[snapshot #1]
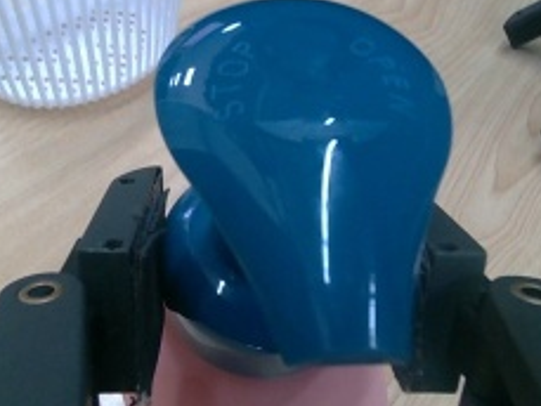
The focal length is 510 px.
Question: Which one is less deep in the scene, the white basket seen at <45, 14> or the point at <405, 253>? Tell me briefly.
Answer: The point at <405, 253>.

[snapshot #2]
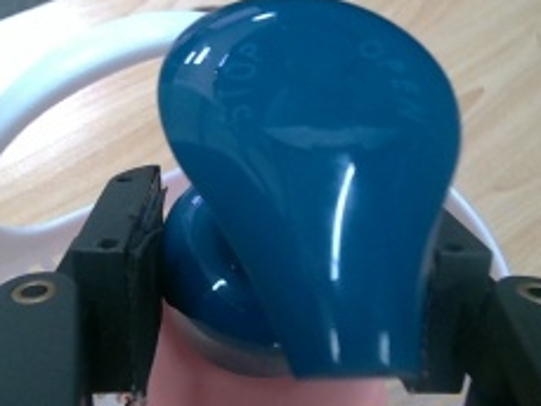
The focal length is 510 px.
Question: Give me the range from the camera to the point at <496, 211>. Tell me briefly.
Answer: About 265 millimetres from the camera.

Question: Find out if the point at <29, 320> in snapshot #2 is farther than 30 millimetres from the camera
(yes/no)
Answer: yes

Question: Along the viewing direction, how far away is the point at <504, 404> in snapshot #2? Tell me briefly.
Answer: It's about 74 millimetres away.

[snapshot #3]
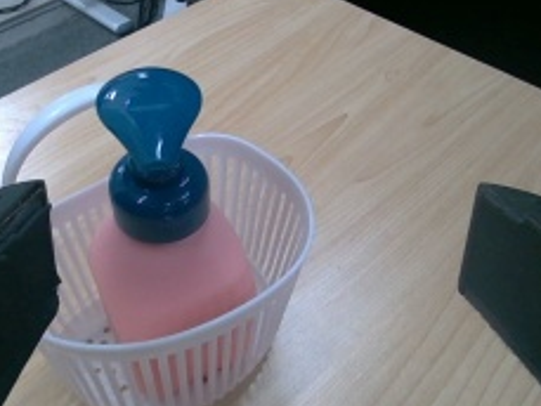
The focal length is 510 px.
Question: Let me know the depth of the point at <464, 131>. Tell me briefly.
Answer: Maybe 423 millimetres.

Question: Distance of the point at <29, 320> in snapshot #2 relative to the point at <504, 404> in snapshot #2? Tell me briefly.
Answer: They're about 67 millimetres apart.

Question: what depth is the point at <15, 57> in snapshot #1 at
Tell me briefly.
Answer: Approximately 239 millimetres.

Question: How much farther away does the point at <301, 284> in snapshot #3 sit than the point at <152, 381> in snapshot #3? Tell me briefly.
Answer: The point at <301, 284> in snapshot #3 sits 109 millimetres further back.

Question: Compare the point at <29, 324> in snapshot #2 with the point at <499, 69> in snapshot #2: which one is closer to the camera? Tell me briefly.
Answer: The nearer one is the point at <29, 324> in snapshot #2.

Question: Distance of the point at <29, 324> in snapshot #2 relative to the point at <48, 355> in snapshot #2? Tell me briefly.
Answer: My estimate is 8 millimetres.

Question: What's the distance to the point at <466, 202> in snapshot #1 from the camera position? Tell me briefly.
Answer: Looks like 281 millimetres.

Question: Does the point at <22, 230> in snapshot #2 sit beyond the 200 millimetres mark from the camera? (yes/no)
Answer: no

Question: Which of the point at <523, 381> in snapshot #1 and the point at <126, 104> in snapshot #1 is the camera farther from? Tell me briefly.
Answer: That would be the point at <126, 104> in snapshot #1.

